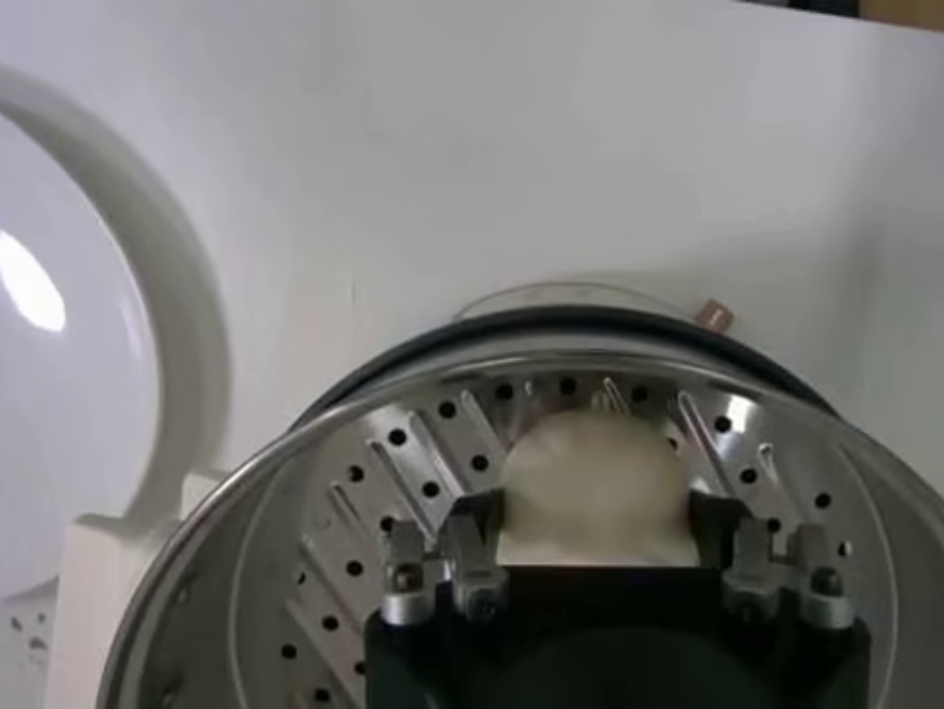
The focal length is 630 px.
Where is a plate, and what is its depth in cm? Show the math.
Position in the image: (51, 368)
Edge pixels: (51, 158), (51, 577)
Size in the image = 577 - 158 = 419 px
Actual size ≈ 25.6 cm
Depth = focal length × actual size / size in the image = 630 × 25.6 / 419 = 38.5 cm
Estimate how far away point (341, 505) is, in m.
0.26
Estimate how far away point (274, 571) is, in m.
0.26
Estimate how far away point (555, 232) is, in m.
0.37
